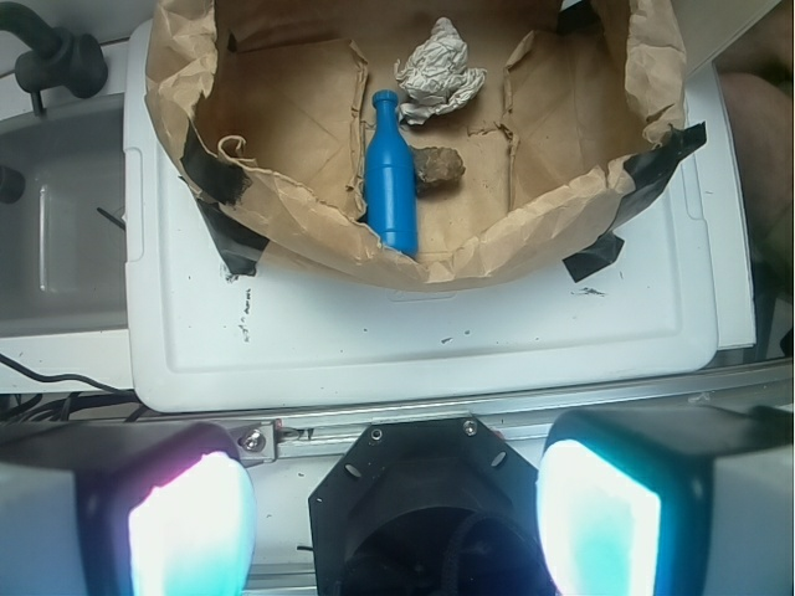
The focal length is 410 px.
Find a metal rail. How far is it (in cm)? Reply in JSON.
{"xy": [498, 404], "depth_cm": 27.5}
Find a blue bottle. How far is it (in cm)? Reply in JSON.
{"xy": [390, 179], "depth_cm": 25.6}
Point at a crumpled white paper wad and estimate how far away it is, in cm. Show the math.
Position in the image: (437, 71)
Edges: (399, 114), (468, 46)
Span in the image = √((468 − 399)² + (114 − 46)²) = 97 px
True span ≈ 5.9 cm
Distance = focal length × true span ÷ span in the image = 410 × 5.9 ÷ 97 = 24.9 cm
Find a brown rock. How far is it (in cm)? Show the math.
Position in the image: (437, 168)
Edges: (416, 171), (462, 162)
Span in the image = √((462 − 416)² + (171 − 162)²) = 47 px
True span ≈ 2.9 cm
Distance = focal length × true span ÷ span in the image = 410 × 2.9 ÷ 47 = 25.3 cm
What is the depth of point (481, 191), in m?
0.28
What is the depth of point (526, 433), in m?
0.27
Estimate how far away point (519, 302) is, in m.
0.28
